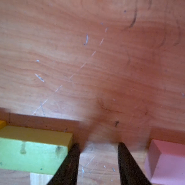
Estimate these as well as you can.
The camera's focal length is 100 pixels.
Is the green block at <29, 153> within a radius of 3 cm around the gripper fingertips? No
